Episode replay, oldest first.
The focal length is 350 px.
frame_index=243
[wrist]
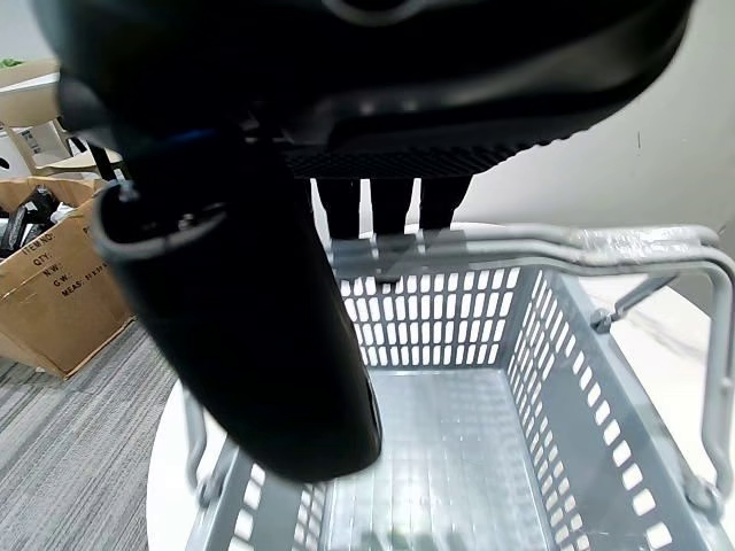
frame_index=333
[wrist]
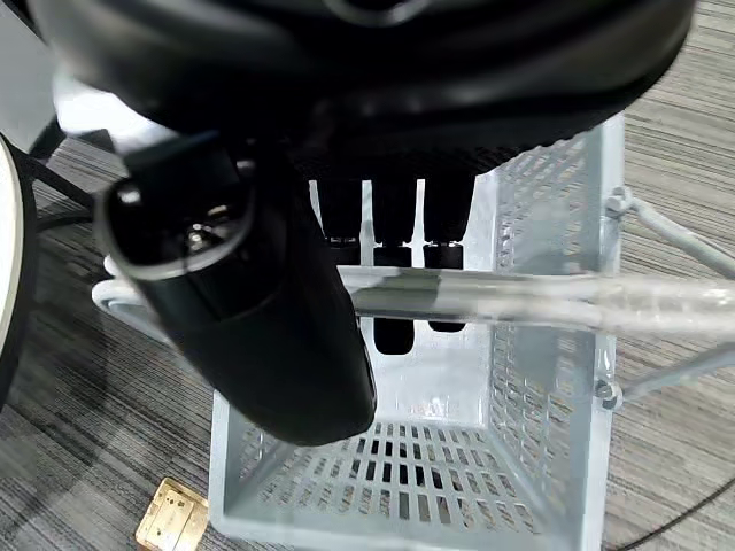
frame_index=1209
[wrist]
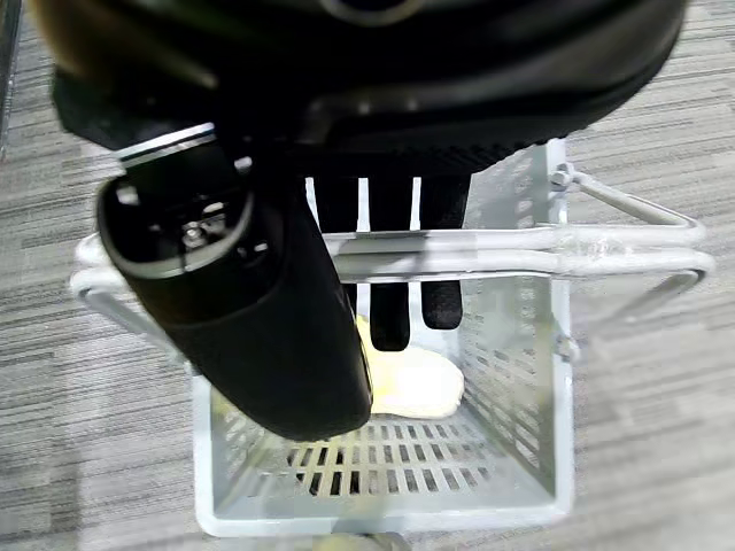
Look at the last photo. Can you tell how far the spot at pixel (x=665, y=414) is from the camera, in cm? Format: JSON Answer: {"estimate_cm": 59.4}
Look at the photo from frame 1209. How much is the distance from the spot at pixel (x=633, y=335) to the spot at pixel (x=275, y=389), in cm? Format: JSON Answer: {"estimate_cm": 75.9}
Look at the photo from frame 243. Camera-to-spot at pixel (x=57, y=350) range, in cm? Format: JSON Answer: {"estimate_cm": 100.0}
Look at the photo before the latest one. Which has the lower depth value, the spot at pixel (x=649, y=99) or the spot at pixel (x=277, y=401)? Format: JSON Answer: {"estimate": "spot at pixel (x=277, y=401)"}
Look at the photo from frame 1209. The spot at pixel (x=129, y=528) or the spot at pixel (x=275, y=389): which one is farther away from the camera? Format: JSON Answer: {"estimate": "spot at pixel (x=129, y=528)"}
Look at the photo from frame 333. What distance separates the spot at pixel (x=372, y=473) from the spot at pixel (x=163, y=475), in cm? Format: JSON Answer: {"estimate_cm": 47.9}
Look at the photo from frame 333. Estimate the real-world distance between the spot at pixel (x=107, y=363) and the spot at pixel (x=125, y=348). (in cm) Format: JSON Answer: {"estimate_cm": 4.6}
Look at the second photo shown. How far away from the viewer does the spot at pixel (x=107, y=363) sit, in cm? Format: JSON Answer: {"estimate_cm": 71.1}
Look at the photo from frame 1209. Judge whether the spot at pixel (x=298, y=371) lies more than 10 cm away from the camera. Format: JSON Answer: {"estimate": false}
